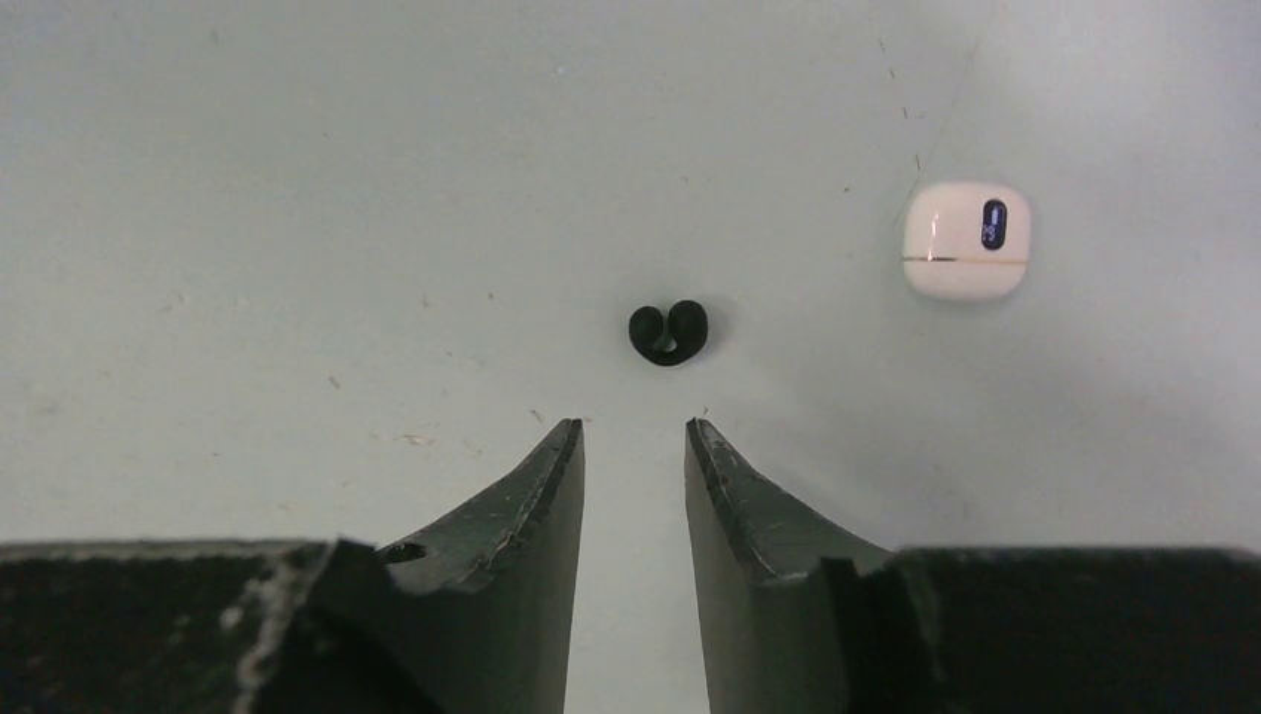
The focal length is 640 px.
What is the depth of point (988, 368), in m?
0.278
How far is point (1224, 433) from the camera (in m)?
0.344
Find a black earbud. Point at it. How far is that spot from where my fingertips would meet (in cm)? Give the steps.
Where the fingertips would meet: at (633, 433), depth ≈ 14.9 cm
Black earbud: at (684, 330), depth ≈ 21.5 cm
Ahead = object depth - fingertip depth = 21.5 - 14.9 = 6.6 cm
Right of the fingertips ≈ 1.7 cm
Down from the fingertips ≈ -2.7 cm
Straight-line distance = sqrt(ahead^2 + right^2 + down^2) = sqrt(6.6^2 + 1.7^2 + (-2.7)^2) = 7.3 cm
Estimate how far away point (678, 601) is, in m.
0.242
